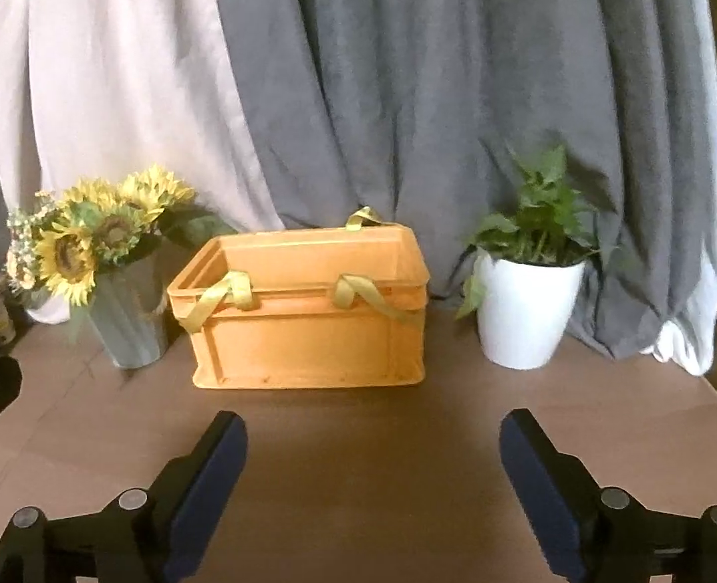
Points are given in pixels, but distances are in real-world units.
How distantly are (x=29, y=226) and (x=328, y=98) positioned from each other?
1.379 feet

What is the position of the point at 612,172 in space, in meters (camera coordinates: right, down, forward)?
(0.326, -0.157, 0.444)

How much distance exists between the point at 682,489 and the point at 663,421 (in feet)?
0.355

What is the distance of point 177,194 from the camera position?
1.647ft

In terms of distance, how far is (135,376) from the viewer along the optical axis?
1.681 feet

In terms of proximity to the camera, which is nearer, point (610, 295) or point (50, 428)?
point (50, 428)

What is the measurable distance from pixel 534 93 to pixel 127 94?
575 millimetres

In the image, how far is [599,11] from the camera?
0.351 meters

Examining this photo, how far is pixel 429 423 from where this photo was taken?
43.0 cm

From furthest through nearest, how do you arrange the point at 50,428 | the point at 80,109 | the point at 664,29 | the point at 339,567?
the point at 80,109 → the point at 50,428 → the point at 664,29 → the point at 339,567

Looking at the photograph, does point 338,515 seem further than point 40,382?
No

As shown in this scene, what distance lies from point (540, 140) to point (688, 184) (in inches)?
8.10

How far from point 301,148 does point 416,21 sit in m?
0.227

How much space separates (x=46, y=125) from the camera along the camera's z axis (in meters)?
0.478

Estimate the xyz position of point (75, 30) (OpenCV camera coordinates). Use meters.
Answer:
(-0.431, -0.397, 0.417)

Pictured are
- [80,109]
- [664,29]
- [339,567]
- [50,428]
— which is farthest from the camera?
[80,109]

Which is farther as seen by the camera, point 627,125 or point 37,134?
point 37,134

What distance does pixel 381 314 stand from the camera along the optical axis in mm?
441

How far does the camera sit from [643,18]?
303 mm

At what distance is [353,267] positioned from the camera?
590 mm

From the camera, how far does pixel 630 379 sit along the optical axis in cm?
45.9

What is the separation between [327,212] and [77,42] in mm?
491

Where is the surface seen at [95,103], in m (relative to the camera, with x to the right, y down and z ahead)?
(-0.397, -0.285, 0.481)
